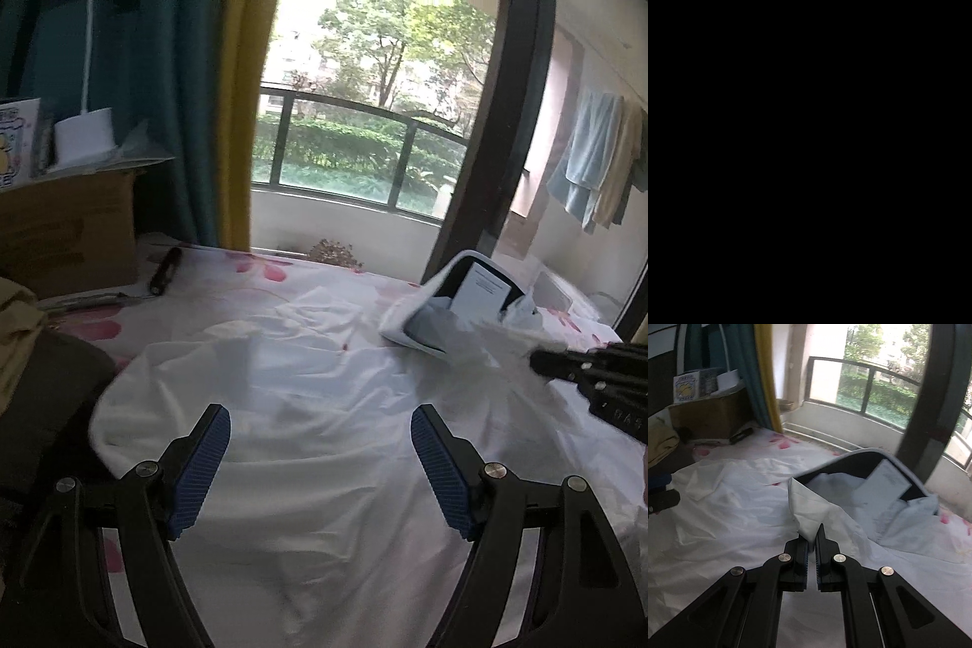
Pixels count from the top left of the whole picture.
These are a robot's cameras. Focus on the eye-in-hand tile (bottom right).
Estimate how far from the lens point column 796, row 574 is.
1) 0.271 m 2) 0.070 m 3) 0.036 m 4) 0.138 m
2
Estimate how far from the lens point column 917, row 498 is.
1) 0.120 m 2) 0.213 m 3) 0.038 m 4) 0.068 m
2
Estimate how far from the lens point column 691, row 425 is.
1) 0.342 m 2) 0.181 m
1
Estimate how far from the lens point column 766, row 582 is.
1) 0.019 m 2) 0.057 m 3) 0.033 m
2
